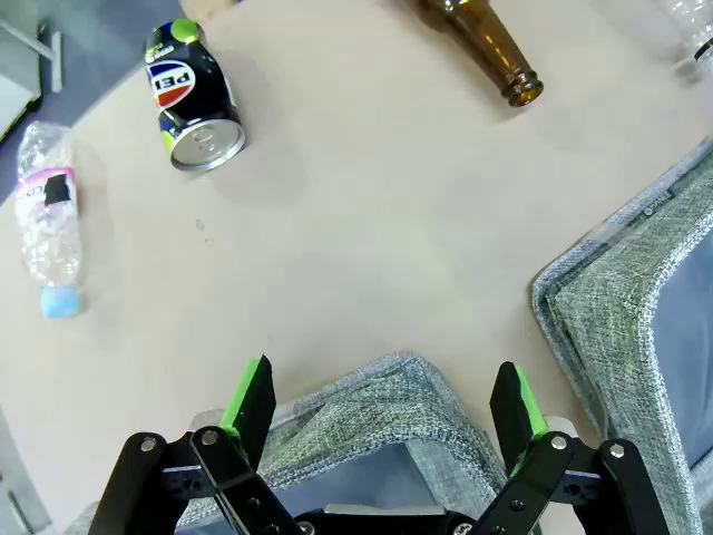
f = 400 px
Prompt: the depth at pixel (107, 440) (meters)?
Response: about 0.265 m

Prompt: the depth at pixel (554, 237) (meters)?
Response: about 0.229 m

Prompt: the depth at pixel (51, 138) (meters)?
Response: about 0.275 m

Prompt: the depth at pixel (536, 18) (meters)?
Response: about 0.242 m

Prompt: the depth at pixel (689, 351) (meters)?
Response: about 0.203 m

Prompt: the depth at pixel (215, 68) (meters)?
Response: about 0.236 m

